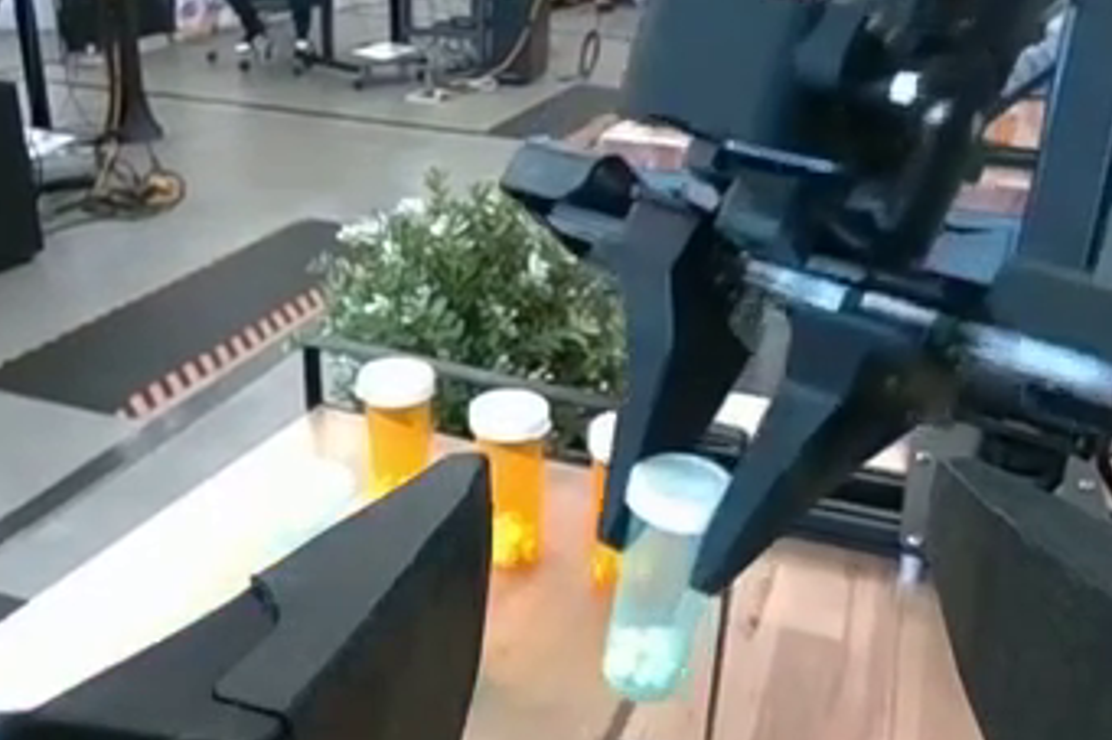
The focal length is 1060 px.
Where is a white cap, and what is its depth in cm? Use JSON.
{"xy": [676, 480], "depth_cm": 24.8}
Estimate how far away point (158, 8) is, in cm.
486.3
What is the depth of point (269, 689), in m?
0.060
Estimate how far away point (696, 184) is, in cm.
27.2
